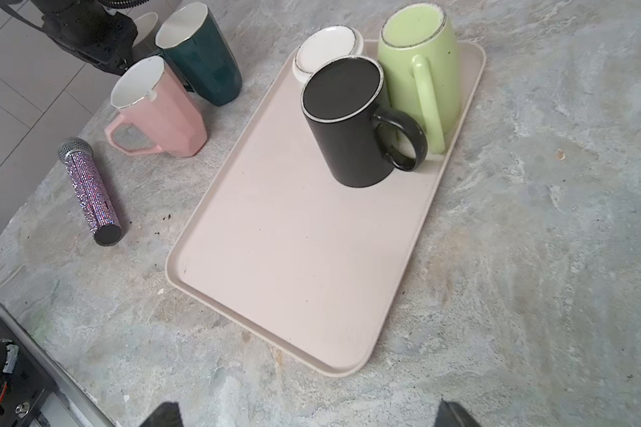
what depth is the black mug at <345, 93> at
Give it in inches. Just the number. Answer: 12.3
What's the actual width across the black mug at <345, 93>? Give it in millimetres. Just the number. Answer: 74
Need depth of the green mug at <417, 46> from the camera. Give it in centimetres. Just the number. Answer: 29.5
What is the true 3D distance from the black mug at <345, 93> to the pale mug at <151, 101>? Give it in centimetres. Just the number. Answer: 25.1
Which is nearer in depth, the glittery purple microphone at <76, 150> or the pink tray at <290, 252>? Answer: pink tray
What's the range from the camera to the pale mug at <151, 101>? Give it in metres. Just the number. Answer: 0.421
